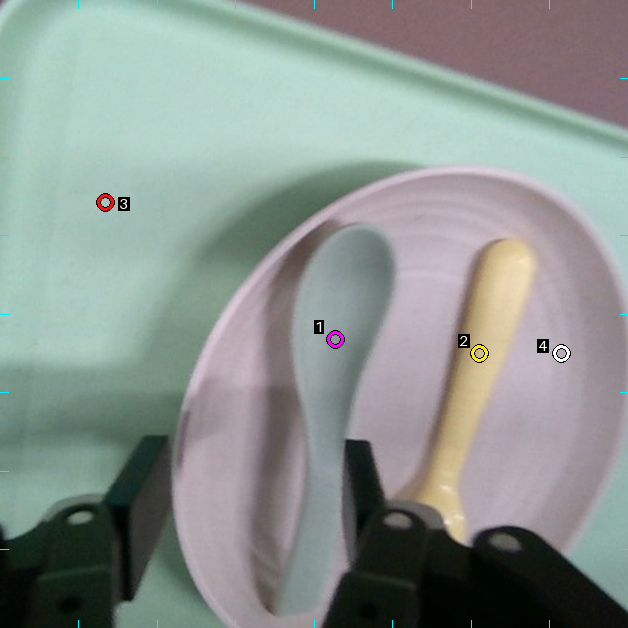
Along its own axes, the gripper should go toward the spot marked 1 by two centimetres right and four centimetres up.
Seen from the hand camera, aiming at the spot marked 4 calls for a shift up.
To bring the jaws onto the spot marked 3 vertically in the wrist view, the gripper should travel eight centimetres up.
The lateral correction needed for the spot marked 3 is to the left.
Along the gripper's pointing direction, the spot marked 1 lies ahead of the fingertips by two centimetres.
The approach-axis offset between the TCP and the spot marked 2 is six centimetres.
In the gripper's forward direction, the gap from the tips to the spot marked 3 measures two centimetres.
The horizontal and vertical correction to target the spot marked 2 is eight centimetres right and three centimetres up.
